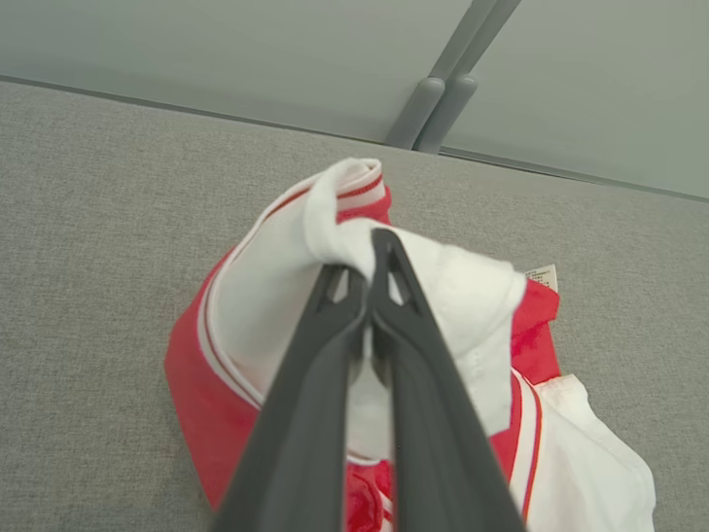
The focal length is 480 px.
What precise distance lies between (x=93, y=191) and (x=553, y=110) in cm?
66.4

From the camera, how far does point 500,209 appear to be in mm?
396

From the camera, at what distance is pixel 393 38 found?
0.56 metres

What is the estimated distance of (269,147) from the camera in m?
0.35

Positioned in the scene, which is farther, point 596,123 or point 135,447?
point 596,123

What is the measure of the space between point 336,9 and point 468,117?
288 mm

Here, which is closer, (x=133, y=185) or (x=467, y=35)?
(x=133, y=185)

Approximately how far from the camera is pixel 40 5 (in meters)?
0.48

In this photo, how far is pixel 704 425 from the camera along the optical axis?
0.36 m

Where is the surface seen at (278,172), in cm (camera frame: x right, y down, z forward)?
(-5.5, -6.7, 33.8)

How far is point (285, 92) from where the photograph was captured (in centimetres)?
62.4

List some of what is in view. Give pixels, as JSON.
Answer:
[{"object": "shirt", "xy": [269, 312]}]

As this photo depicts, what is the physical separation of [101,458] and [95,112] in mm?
221

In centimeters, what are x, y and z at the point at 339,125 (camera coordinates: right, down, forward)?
(-2.3, -20.9, 69.4)

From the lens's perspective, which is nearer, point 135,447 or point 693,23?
point 135,447

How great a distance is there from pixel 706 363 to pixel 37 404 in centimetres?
46.2

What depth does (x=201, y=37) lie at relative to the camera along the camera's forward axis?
537mm

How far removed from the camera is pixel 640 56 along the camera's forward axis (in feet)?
2.05
